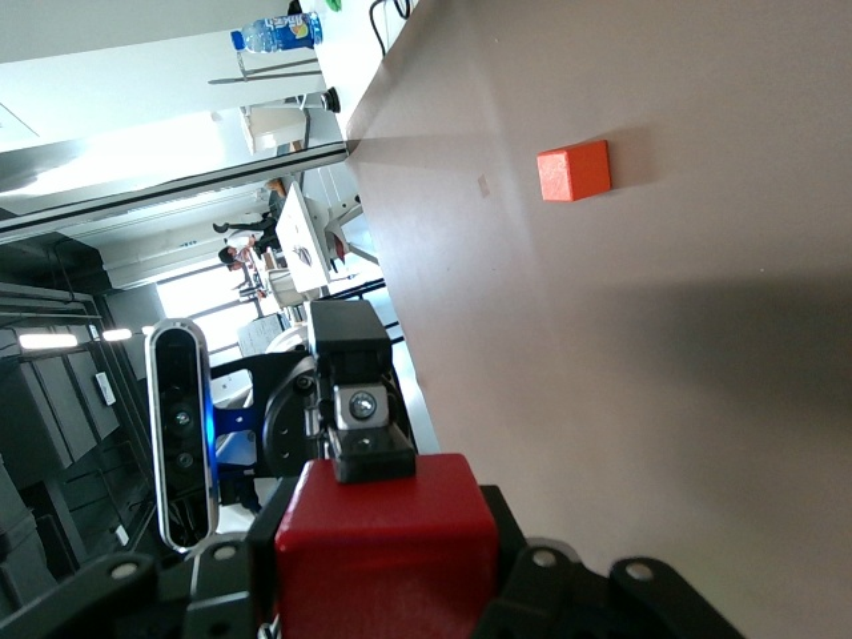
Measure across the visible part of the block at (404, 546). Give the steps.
Real size: about 5.1 cm
Endpoints: (274, 546), (498, 546)
Size in the image = 498 - 274 = 224 px
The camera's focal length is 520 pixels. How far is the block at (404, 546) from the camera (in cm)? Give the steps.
Depth = focal length * real size / size in the image = 520 * 5.1 / 224 = 11.8 cm
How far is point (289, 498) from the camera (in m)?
0.141
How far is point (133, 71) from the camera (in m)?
2.432
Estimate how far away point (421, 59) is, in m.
0.781
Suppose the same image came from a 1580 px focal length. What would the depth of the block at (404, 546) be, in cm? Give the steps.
Depth = focal length * real size / size in the image = 1580 * 5.1 / 224 = 36.0 cm
